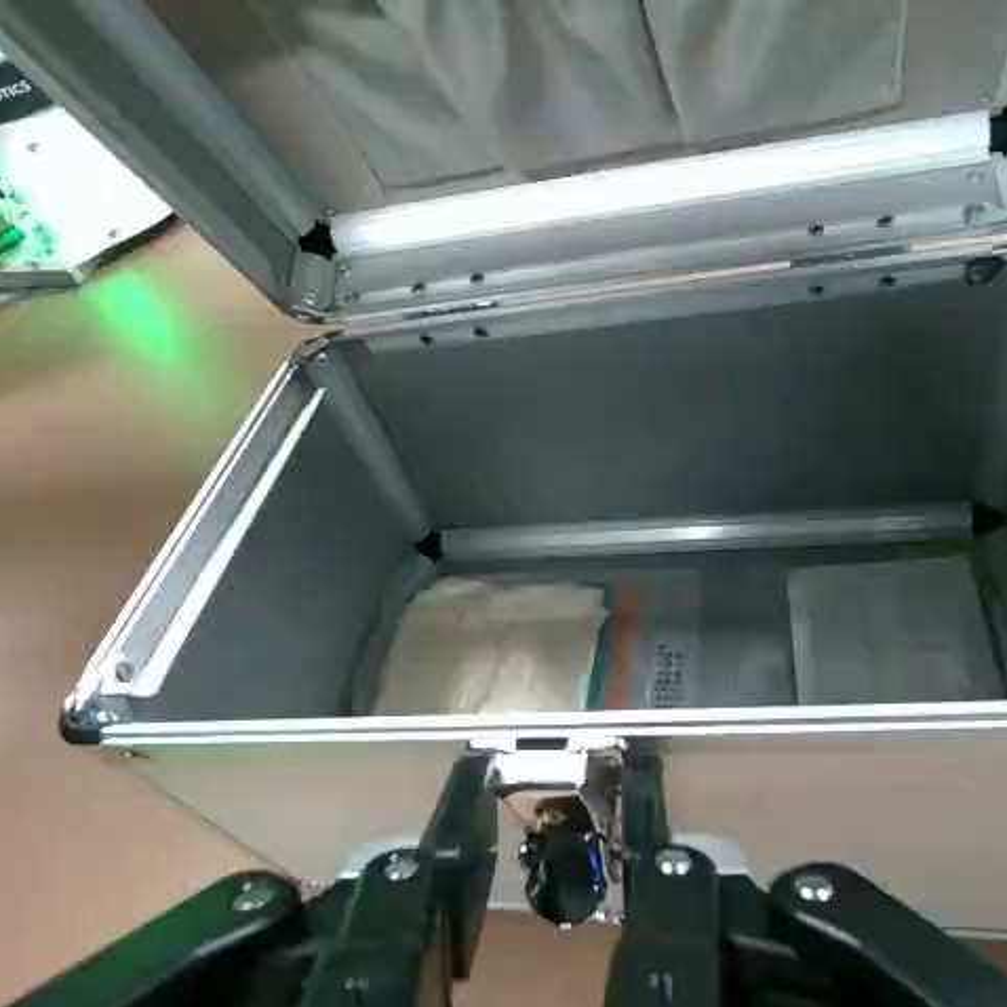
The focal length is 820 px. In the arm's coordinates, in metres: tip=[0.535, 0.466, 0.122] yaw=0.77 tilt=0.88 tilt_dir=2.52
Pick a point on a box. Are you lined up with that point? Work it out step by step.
Box: at (563, 643)
Spot straight below the gripper: (562, 794)
Gap right in the image: about -0.032 m
Gap up in the image: about 0.108 m
Image right, in the arm's axes = (cos(yaw), sin(yaw)) = (cos(0.77), sin(0.77)) = (0.718, 0.696)
Image up, in the arm's axes = (-sin(yaw), cos(yaw)) = (-0.696, 0.718)
Move = gap right * image right + gap up * image up = -0.032 * (0.718, 0.696) + 0.108 * (-0.696, 0.718) = (-0.098, 0.055) m
Target = tip + move = (0.535, 0.466) + (-0.098, 0.055) = (0.437, 0.521) m
Length of the move = sqrt((-0.098)^2 + 0.055^2) = 0.112 m
Lined up (within 0.02 m)? 0.112 >= 0.02, so no
